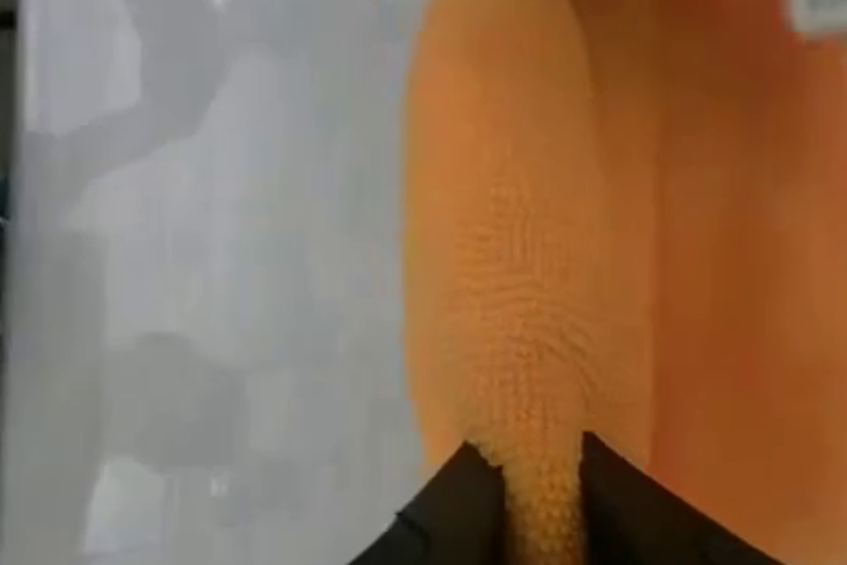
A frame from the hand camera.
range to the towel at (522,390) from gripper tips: 0.8 inches
